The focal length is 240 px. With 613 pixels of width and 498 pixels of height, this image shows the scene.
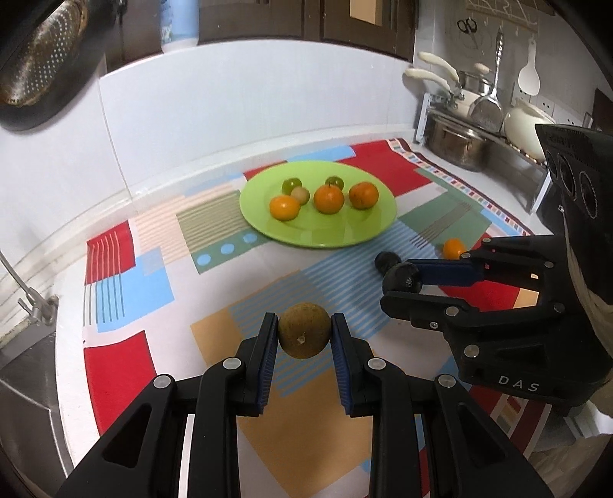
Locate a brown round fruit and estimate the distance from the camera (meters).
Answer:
(304,335), 0.102 meters

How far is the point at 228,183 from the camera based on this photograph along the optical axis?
1.136 ft

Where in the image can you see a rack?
[512,146]

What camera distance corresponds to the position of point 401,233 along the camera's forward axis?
0.288m

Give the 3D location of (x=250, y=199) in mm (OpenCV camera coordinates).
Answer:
(-72, -82, 305)

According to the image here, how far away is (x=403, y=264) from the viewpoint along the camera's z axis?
135 millimetres

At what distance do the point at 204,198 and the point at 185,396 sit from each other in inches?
12.50

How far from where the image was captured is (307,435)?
137 mm

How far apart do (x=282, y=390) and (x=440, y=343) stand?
0.149 metres

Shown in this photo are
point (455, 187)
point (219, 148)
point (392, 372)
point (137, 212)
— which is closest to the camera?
point (392, 372)

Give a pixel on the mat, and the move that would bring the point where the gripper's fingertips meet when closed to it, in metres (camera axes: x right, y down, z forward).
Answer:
[115, 253], offset (-0.263, -0.044, 0.121)

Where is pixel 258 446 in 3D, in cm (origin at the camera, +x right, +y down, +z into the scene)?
(-3.3, 13.5, 12.9)

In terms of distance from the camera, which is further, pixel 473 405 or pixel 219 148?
pixel 219 148

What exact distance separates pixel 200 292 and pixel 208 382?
0.173m

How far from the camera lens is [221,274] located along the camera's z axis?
24.0 centimetres

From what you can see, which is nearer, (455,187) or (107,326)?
(107,326)

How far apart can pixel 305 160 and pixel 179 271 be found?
27.7 centimetres

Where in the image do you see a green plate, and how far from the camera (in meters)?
[368, 234], 0.259 meters

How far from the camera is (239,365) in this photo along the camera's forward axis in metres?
0.076

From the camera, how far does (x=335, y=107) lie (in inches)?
15.52

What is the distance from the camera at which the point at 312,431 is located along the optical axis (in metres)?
0.139
